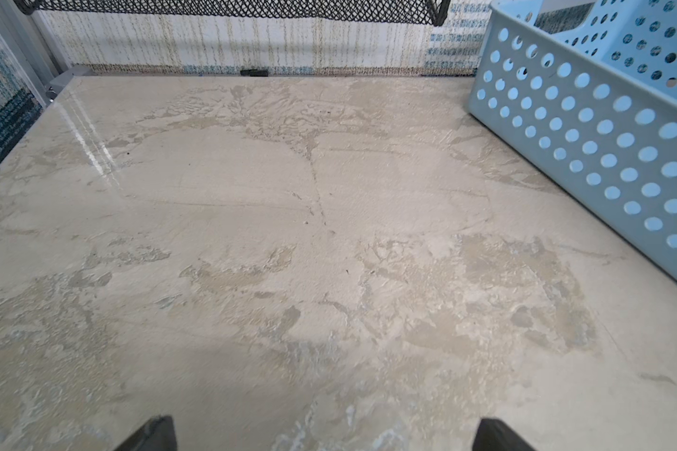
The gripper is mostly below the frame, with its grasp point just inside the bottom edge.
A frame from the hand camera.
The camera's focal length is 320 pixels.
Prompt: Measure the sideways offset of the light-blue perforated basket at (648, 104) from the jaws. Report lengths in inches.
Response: 7.4 in right

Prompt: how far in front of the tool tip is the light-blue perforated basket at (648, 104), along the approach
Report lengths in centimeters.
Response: 14.4 cm

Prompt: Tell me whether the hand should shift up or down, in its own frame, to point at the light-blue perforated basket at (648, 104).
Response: up

